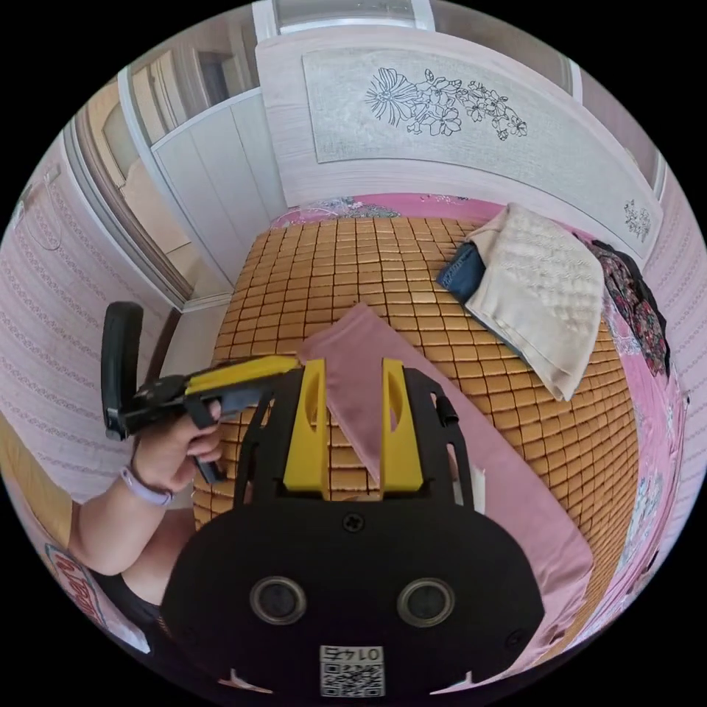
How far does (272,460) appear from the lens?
0.064m

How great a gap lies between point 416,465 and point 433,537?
0.085 feet

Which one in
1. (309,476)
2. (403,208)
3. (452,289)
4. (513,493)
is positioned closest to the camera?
(309,476)

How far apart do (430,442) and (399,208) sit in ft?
1.468

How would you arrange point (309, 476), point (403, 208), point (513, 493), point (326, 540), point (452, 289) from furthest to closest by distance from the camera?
point (403, 208), point (452, 289), point (513, 493), point (309, 476), point (326, 540)

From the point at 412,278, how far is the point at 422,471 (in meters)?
0.256

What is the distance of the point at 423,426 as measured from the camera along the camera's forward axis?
0.250ft

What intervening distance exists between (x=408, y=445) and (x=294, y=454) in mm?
41

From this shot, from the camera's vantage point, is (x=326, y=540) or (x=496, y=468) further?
(x=496, y=468)

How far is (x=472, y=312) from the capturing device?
23.2 cm

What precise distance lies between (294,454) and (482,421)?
18.7cm

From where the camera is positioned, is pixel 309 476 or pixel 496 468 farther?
pixel 496 468

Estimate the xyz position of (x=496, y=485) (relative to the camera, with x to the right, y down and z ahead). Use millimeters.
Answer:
(136, 120, 149)

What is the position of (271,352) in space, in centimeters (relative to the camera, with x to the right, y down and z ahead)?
(-9.8, -0.9, 23.4)

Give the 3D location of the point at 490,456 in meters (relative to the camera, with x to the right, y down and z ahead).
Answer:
(0.131, 0.093, 0.162)

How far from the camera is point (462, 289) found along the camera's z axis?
25.0cm

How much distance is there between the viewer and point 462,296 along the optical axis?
0.808ft

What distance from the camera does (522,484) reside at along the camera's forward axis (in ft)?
0.471

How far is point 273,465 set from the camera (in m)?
0.063

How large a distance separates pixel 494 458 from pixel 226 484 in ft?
0.925

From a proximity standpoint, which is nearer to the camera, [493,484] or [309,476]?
[309,476]

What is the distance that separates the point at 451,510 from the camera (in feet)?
0.146

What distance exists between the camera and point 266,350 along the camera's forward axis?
0.236 m
